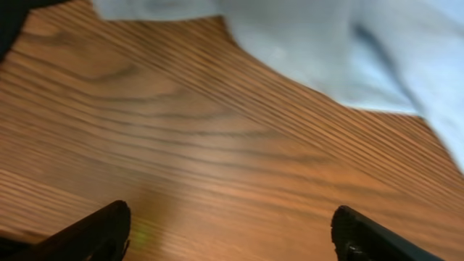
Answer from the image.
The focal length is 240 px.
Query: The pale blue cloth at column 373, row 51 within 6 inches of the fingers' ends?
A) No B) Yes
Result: B
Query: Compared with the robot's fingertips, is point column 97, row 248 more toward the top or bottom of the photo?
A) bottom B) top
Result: A
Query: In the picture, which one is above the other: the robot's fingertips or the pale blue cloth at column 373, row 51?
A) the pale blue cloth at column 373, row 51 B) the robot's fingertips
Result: A
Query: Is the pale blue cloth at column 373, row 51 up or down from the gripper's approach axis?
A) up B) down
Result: A
